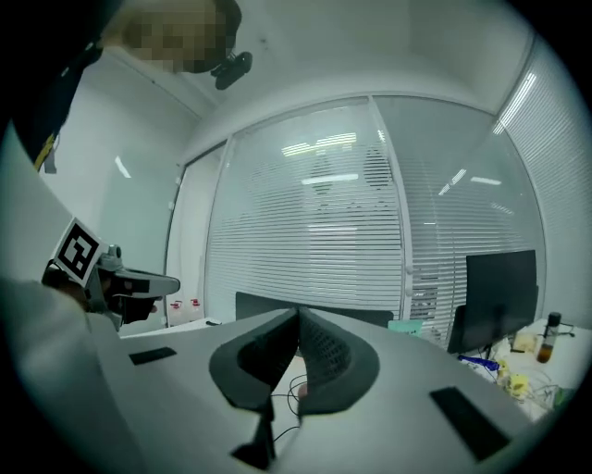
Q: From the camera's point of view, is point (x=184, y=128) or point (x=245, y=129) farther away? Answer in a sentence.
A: Of point (x=245, y=129) and point (x=184, y=128), the more distant from the viewpoint is point (x=184, y=128).
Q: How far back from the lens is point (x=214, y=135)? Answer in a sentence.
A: From the viewpoint of this photo, point (x=214, y=135) is 140.9 centimeters away.
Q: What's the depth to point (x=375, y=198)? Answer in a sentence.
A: The image puts point (x=375, y=198) at a depth of 64.4 centimeters.
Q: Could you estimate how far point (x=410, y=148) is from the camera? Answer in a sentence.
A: The depth of point (x=410, y=148) is 60.2 centimeters.
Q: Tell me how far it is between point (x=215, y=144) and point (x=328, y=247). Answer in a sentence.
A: Taking depth into account, point (x=215, y=144) and point (x=328, y=247) are 171.7 centimeters apart.
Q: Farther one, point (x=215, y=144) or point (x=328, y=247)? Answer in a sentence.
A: Of point (x=215, y=144) and point (x=328, y=247), the camera is farther from point (x=215, y=144).
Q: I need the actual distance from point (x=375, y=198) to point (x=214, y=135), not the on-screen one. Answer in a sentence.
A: From point (x=375, y=198) to point (x=214, y=135) it is 198.0 centimeters.
